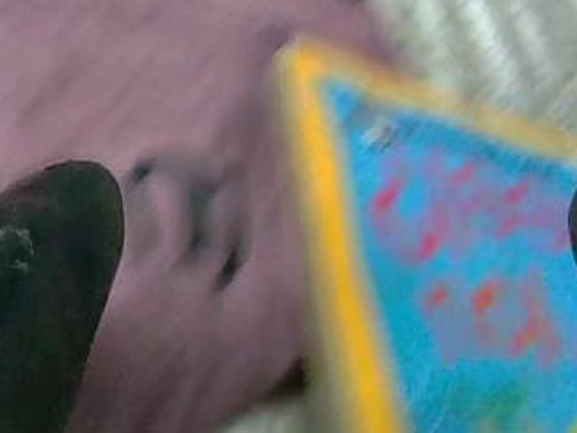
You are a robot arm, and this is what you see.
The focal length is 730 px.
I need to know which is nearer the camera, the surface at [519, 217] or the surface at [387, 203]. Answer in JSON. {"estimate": "surface at [387, 203]"}
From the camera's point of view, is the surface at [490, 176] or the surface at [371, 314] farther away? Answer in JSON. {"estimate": "surface at [490, 176]"}
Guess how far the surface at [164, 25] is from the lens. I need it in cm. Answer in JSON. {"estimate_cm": 20.5}
